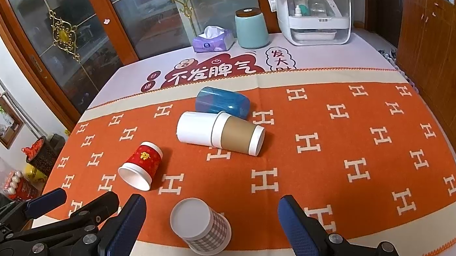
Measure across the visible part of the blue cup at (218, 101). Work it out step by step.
Physical size ~ 12.1 cm
Endpoints: (196, 98), (250, 106)
Size in pixels = sqrt((250 - 196)**2 + (106 - 98)**2) = 55 px
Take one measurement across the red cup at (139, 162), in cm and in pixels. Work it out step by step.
Physical size ~ 6.0 cm
Endpoints: (131, 155), (154, 175)
Size in pixels = sqrt((154 - 131)**2 + (175 - 155)**2) = 30 px
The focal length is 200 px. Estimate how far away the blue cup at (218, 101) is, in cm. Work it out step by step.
Distance from the camera = focal length * physical size / size in pixels = 200 * 12.1 / 55 = 44.0 cm
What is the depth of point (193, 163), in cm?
40.6
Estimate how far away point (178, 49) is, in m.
0.888
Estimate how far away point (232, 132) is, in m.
0.352
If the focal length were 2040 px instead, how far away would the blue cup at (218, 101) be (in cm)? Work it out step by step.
Distance from the camera = focal length * physical size / size in pixels = 2040 * 12.1 / 55 = 448.8 cm
